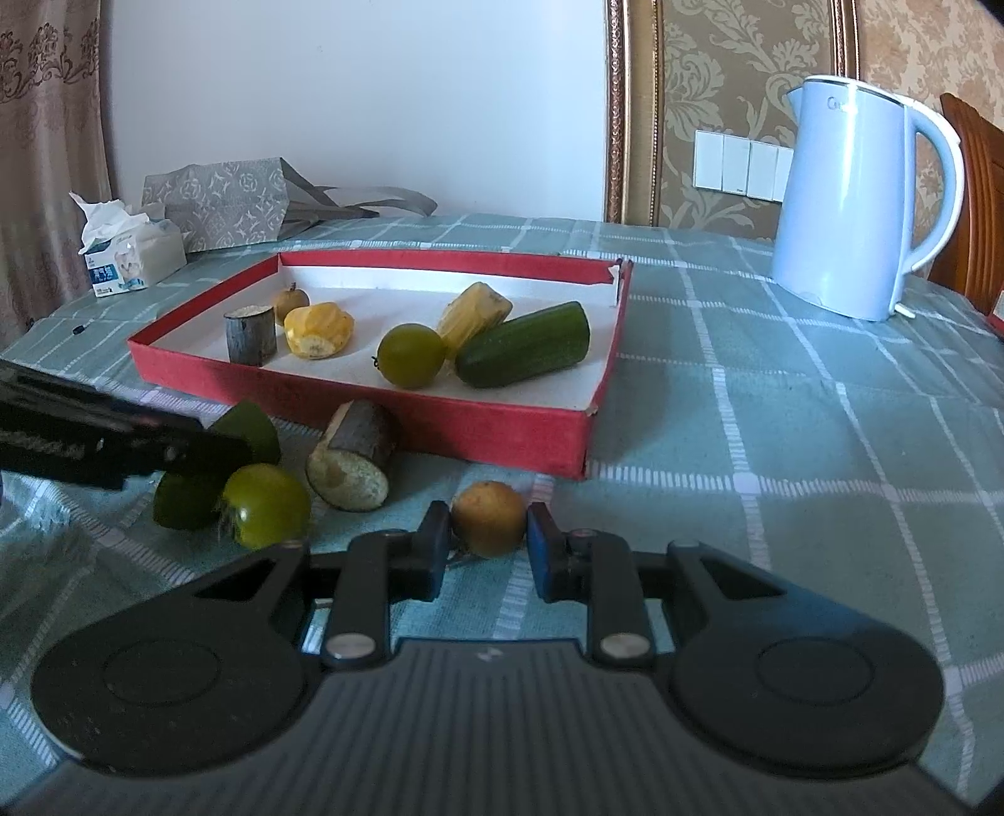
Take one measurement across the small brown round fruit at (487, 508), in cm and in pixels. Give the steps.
Physical size ≈ 2.4 cm
Edge pixels: (486, 481), (491, 557)
Size in the image = √((491 − 486)² + (557 − 481)²) = 76 px
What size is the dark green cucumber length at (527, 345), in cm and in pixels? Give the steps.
Physical size ≈ 7.5 cm
Edge pixels: (455, 367), (589, 328)
Size in the image = √((589 − 455)² + (367 − 328)²) = 140 px
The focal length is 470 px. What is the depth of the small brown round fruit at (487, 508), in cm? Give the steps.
Distance from the camera = focal length × physical size ÷ size in the image = 470 × 2.4 ÷ 76 = 14.8 cm
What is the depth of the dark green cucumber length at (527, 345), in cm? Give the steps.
Distance from the camera = focal length × physical size ÷ size in the image = 470 × 7.5 ÷ 140 = 25.2 cm
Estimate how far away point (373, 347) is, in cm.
29.5
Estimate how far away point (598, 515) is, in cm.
17.8
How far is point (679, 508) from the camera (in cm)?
17.7
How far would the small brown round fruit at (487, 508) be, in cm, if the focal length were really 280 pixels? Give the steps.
Distance from the camera = focal length × physical size ÷ size in the image = 280 × 2.4 ÷ 76 = 8.8 cm
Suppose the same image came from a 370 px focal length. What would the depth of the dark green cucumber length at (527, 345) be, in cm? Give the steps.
Distance from the camera = focal length × physical size ÷ size in the image = 370 × 7.5 ÷ 140 = 19.8 cm
